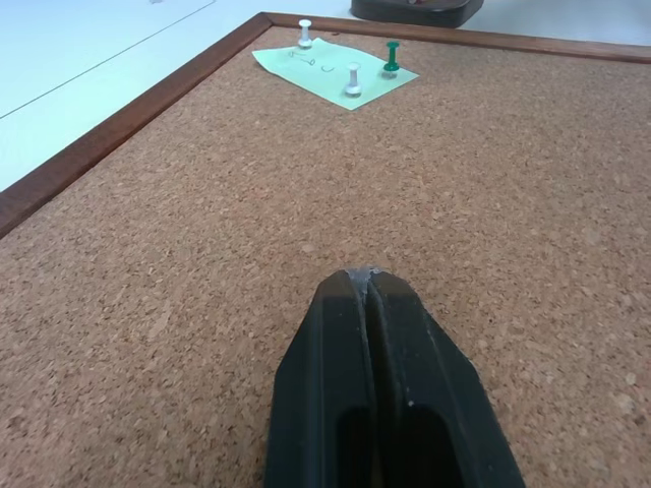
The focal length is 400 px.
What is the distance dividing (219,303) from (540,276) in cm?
9.1

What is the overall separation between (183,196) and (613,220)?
14.3 cm

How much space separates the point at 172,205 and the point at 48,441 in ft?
0.250

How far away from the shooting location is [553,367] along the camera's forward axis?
0.096m

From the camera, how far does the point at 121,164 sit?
0.509 feet

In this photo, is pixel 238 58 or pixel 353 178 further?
pixel 238 58

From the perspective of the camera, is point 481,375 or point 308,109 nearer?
point 481,375

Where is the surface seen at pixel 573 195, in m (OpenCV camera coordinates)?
(0.084, -0.017, 0.136)

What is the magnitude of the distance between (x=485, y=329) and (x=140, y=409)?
0.086 meters

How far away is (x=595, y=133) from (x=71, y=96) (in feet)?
0.879

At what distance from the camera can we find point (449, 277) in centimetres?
11.4

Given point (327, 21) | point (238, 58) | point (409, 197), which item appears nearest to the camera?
point (409, 197)

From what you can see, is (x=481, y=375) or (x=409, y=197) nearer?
(x=481, y=375)

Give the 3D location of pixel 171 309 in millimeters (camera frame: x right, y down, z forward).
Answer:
(-42, 18, 109)

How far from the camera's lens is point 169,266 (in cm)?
11.9

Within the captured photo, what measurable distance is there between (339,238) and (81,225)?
86mm

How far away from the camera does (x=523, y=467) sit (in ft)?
0.269

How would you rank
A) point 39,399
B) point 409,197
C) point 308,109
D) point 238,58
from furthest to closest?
point 238,58 → point 308,109 → point 409,197 → point 39,399

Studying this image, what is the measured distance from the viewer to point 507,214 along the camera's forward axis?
13.0cm

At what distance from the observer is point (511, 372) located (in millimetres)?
95

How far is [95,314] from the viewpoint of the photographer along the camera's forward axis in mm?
109

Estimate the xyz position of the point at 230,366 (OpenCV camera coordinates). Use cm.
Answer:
(-2.3, 3.0, 9.8)

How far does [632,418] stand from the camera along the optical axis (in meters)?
0.088
